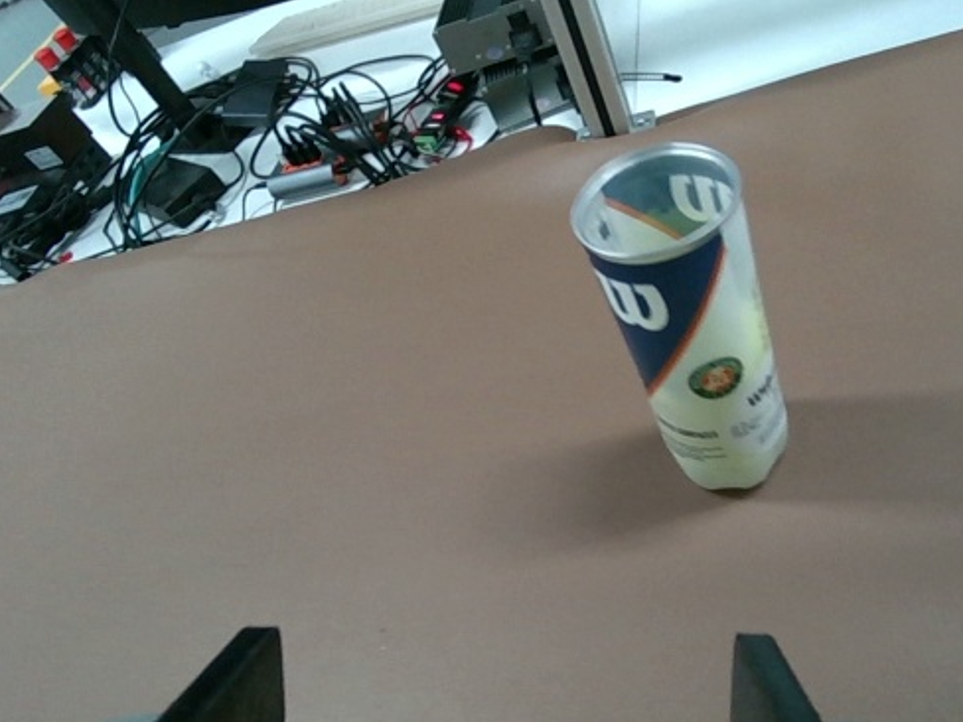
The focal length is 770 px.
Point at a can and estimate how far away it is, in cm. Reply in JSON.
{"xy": [697, 360], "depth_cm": 37.2}
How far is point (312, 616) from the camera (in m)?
0.524
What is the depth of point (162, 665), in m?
0.543
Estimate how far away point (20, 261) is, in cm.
105.6
